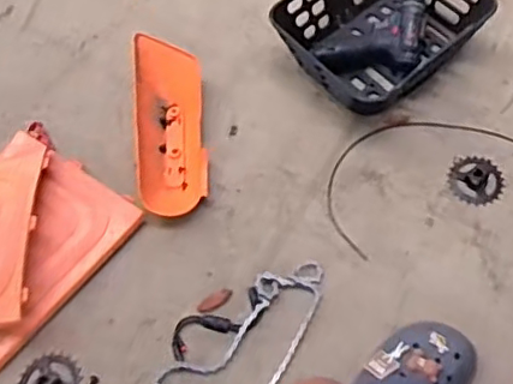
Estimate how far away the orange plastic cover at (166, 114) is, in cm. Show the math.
Opposite edges: (164, 41), (170, 219)
Real size ≈ 29.2 cm
Size in pixels = √((170 - 164)² + (219 - 41)²) = 178 px
Focal length ≈ 670 px
Depth = focal length × real size / size in pixels = 670 × 29.2 / 178 = 109.9 cm
